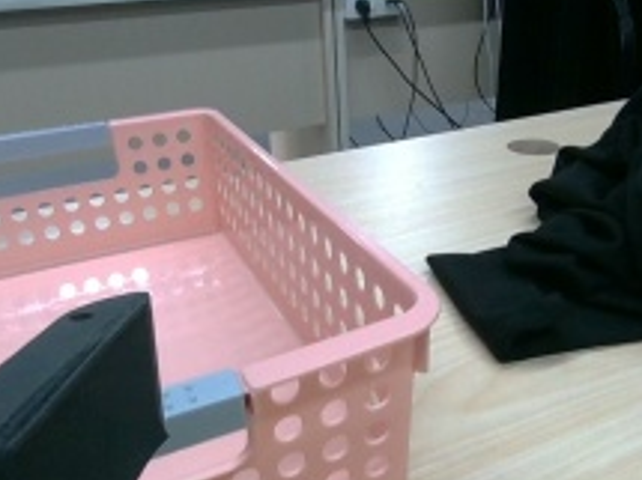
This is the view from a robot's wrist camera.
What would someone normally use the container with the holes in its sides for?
It is normally used for storing and carrying household items.
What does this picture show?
It shows a pink perforated basket and a piece of black cloth on a light wooden table.
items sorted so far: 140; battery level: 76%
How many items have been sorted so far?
140 items
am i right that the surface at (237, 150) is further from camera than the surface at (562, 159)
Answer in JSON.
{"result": false}
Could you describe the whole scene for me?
A pink plastic basket with grey handles sits on a light wood-grain table, with a crumpled black cloth to its right. Part of a dark gripper shows at the lower left. Behind the table there are some cables hanging by a wall socket and a pale panel.
